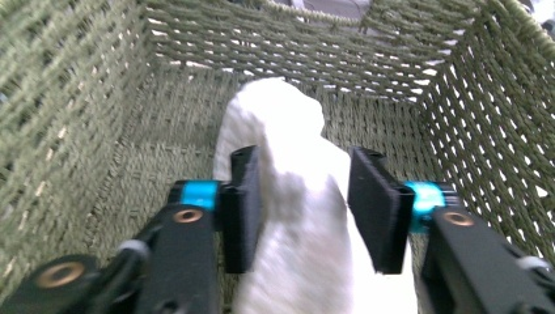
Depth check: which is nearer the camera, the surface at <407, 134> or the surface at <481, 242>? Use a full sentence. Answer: Checking the surface at <407, 134> against the surface at <481, 242>, the one with less depth is the surface at <481, 242>.
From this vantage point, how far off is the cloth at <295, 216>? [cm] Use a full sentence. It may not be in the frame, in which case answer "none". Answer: The scene depth at the cloth at <295, 216> is 10.8 centimeters.
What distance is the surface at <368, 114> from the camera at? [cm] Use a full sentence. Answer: The distance between the lens and the surface at <368, 114> is 27.1 centimeters.
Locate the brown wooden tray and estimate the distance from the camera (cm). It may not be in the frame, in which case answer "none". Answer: none
